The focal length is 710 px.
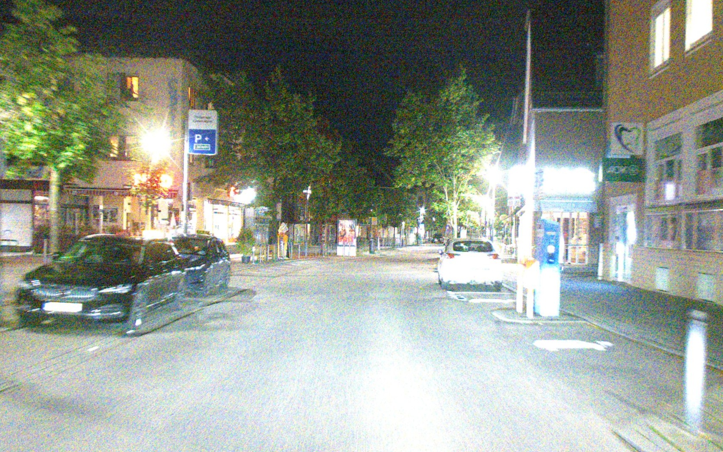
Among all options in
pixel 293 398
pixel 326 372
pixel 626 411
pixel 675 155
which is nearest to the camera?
pixel 626 411

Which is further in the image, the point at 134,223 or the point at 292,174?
the point at 134,223

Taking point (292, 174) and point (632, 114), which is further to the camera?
point (292, 174)

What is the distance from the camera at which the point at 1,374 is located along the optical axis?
811 cm

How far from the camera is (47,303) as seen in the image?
11.2 metres

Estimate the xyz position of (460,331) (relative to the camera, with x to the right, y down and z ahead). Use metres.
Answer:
(1.60, 1.63, 11.53)

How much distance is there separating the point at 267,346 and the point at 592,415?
5107 millimetres

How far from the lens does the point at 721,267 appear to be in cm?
1575

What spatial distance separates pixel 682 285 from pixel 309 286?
10.5 m

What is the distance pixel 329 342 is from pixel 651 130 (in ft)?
45.7

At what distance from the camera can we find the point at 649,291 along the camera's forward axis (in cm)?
1853

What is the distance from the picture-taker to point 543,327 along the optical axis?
12.1m

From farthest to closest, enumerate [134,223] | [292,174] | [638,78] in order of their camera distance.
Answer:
[134,223] → [292,174] → [638,78]

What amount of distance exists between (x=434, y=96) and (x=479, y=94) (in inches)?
118

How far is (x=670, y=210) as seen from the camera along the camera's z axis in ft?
61.7

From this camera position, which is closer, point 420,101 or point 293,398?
point 293,398

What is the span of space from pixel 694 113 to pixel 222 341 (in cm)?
1322

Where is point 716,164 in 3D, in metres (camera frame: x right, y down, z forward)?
(8.93, -1.49, 17.78)

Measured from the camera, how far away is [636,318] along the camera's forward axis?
12712 mm

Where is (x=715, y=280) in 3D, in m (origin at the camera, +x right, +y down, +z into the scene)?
(8.13, 1.19, 16.18)

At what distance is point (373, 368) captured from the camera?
8.27 metres

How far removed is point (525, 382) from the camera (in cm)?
751

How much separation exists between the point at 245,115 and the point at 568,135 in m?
16.4
